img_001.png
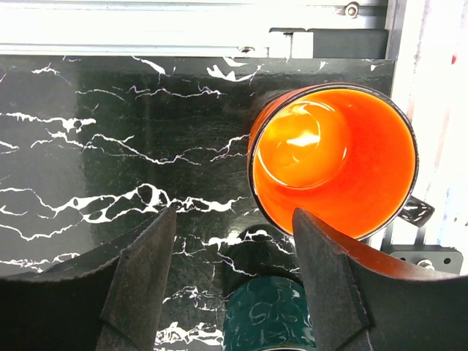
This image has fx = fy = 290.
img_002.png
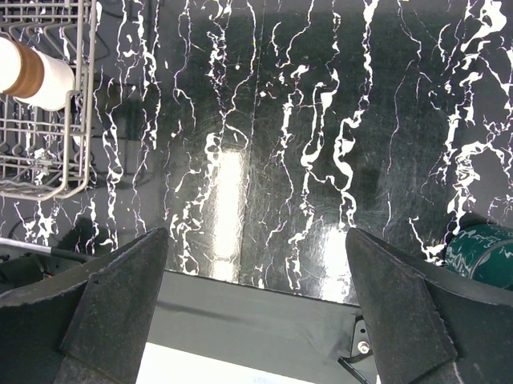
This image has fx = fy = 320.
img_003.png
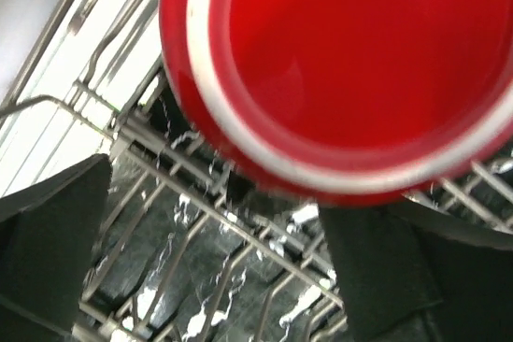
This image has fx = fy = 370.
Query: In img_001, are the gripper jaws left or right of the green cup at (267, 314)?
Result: left
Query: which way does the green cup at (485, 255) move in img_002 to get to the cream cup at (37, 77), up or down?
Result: up
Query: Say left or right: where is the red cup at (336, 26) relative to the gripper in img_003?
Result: right
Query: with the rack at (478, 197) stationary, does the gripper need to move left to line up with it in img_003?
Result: no
